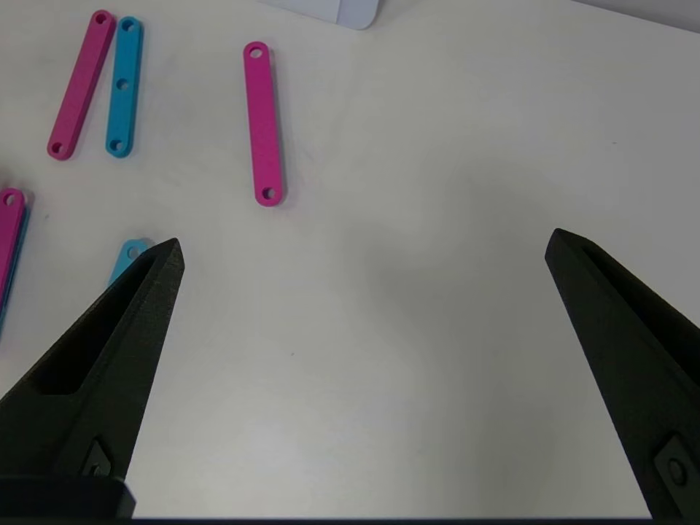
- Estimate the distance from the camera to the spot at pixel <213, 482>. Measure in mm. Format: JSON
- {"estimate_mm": 314}
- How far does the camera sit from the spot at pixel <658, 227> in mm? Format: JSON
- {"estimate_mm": 342}
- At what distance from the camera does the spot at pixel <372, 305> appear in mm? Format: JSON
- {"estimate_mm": 335}
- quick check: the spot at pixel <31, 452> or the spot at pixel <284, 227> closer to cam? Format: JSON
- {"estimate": "spot at pixel <31, 452>"}
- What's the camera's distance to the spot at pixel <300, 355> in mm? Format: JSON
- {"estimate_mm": 329}
